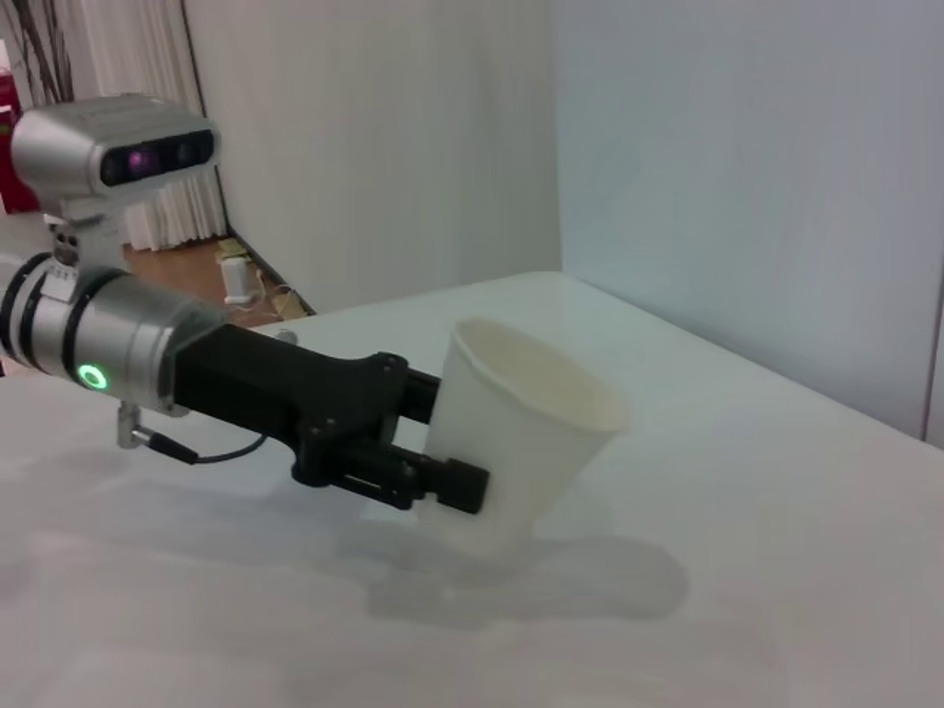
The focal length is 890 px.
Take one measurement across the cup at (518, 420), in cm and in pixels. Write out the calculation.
Actual size ≈ 9.4 cm
Opposite edges: (455, 548), (554, 348)
Apparent size = √((554 - 455)² + (548 - 348)²) = 223 px
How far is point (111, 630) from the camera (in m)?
0.39
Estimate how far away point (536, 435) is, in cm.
33.4
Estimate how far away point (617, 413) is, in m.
0.36
